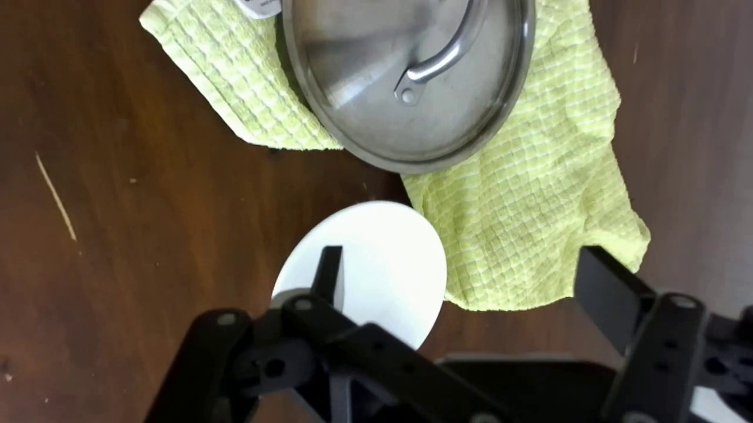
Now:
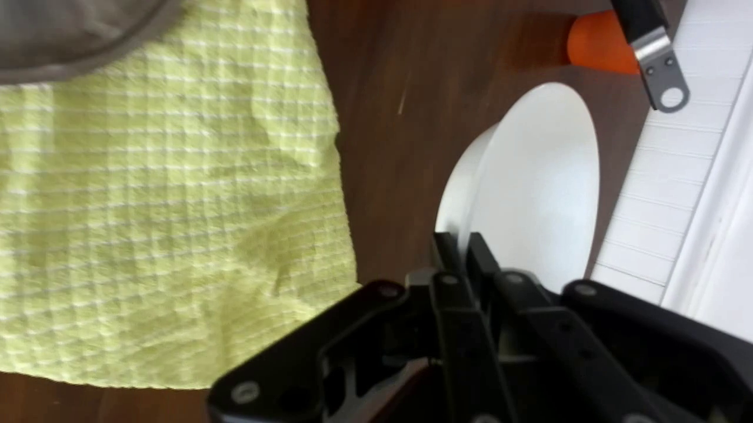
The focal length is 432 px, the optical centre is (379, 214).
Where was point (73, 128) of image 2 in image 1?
[481, 166]
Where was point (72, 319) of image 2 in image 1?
[512, 275]
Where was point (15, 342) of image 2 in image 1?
[491, 293]
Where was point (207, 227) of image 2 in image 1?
[559, 200]
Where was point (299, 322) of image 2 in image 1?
[598, 244]
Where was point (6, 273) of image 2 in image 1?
[479, 258]
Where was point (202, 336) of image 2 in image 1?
[557, 268]
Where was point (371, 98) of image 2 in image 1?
[614, 62]
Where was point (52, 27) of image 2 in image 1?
[477, 114]
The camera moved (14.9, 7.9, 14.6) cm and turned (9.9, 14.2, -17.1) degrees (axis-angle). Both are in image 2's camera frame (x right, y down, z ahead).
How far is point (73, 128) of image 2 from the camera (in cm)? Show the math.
Same point in image 1: (481, 166)
Lens distortion: small
Corrected for the turn = (481, 166) rotated by (-9.9, -14.2, 17.1) degrees = (372, 256)
Parallax in x = 372 − 73 = 299 px
Pixels from centre = 372 − 379 = -7 px
Depth = (focal length × move right − pixels from centre × move ahead) ÷ parallax = (432 × 14.9 − (-7) × 14.6) ÷ 299 = (6436.8 − (-102.2)) ÷ 299 = 6539 ÷ 299 = 21.9 cm
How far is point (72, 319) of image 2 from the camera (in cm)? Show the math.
Same point in image 1: (512, 275)
Lens distortion: small
Corrected for the turn = (512, 275) rotated by (-9.9, -14.2, 17.1) degrees = (371, 371)
Parallax in x = 371 − 72 = 299 px
Pixels from centre = 371 − 379 = -8 px
Depth = (focal length × move right − pixels from centre × move ahead) ÷ parallax = (432 × 14.9 − (-8) × 14.6) ÷ 299 = (6436.8 − (-116.8)) ÷ 299 = 6553.6 ÷ 299 = 21.9 cm
